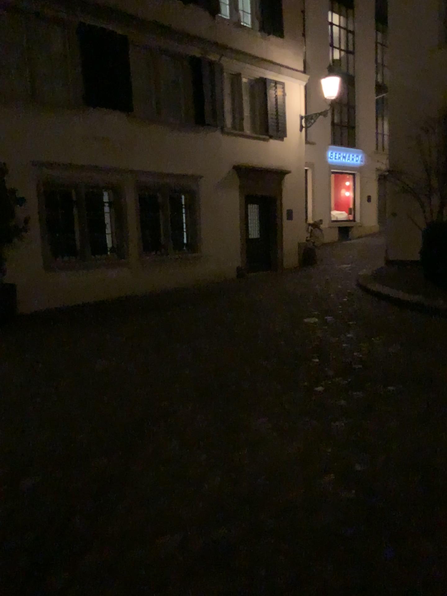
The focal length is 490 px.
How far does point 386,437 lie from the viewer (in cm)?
291

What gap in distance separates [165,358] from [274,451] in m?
2.26

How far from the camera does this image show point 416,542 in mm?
1986

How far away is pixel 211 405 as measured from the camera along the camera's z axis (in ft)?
11.8

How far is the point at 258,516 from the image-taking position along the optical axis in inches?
87.7

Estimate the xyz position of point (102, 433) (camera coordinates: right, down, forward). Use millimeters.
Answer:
(-796, 939, 3240)

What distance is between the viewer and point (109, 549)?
2086mm

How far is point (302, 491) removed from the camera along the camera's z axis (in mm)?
2412

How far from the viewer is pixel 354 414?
10.7 feet

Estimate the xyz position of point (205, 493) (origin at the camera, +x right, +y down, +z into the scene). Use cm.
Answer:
(-9, 101, 245)

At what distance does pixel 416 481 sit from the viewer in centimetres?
242

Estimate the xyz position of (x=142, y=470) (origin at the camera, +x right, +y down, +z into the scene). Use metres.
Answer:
(-0.45, 1.00, 2.73)

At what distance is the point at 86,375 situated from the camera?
179 inches

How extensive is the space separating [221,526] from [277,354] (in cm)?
270
